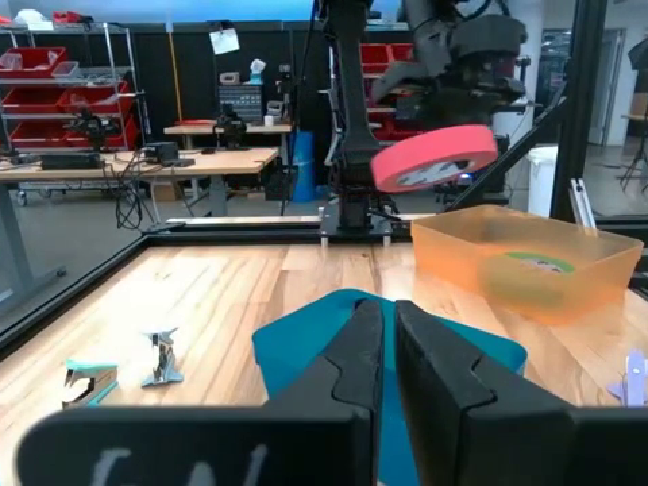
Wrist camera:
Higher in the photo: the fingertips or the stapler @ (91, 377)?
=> the fingertips
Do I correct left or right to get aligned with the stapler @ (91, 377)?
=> left
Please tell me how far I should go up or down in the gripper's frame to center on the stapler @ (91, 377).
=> 8 inches down
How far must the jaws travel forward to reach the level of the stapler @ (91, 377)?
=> about 10 inches
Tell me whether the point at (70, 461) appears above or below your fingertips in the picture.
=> below
